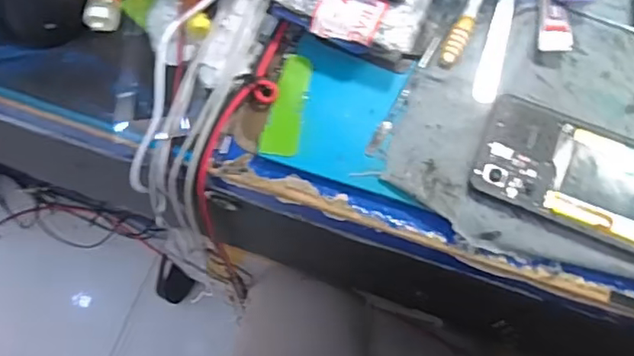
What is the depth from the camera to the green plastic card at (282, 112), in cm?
39.5
